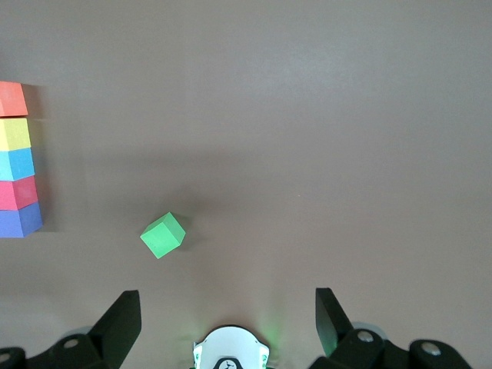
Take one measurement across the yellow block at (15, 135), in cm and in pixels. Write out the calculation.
Physical size ≈ 6.0 cm
Edges: (15, 118), (15, 149)
Size in pixels = 149 - 118 = 31 px
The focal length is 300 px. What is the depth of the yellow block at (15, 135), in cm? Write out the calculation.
Distance from the camera = focal length * physical size / size in pixels = 300 * 6.0 / 31 = 58.1 cm
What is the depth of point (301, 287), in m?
0.705
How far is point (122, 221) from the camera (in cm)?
66.2
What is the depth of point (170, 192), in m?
0.644
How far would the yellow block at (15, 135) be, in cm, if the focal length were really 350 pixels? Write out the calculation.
Distance from the camera = focal length * physical size / size in pixels = 350 * 6.0 / 31 = 67.7 cm
